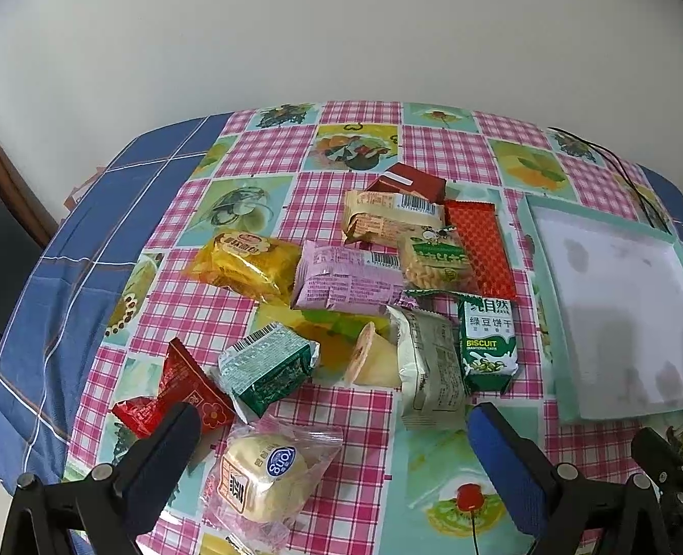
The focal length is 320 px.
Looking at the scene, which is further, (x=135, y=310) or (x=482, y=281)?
(x=135, y=310)

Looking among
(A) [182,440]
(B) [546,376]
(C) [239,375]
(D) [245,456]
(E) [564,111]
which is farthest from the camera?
(E) [564,111]

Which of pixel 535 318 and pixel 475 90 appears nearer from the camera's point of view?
pixel 535 318

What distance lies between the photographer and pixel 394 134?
0.405m

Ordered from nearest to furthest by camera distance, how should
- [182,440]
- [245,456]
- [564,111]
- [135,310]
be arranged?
[182,440] < [245,456] < [135,310] < [564,111]

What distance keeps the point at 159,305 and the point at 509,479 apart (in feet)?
1.022

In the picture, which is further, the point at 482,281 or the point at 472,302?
the point at 482,281

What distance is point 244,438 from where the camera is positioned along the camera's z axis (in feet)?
0.499

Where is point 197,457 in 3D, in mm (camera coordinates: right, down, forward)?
(-107, 130, 187)

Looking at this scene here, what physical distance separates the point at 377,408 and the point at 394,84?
19.19 inches

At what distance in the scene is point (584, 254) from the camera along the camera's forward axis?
0.270 m

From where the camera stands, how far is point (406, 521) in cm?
15.2

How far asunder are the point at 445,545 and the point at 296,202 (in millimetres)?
343

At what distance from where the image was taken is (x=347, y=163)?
14.61 inches

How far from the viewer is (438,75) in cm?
42.4

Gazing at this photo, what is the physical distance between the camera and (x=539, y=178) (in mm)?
342

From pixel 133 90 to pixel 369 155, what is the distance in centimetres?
57.4

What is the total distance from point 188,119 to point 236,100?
127mm

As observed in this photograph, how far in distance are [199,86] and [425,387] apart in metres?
0.635

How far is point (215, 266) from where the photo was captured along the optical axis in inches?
9.75

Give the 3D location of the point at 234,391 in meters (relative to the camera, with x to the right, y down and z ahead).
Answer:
(-0.064, 0.067, 0.172)

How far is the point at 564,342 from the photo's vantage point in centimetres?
19.0

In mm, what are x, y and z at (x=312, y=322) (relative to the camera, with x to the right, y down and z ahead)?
(-23, 36, 251)
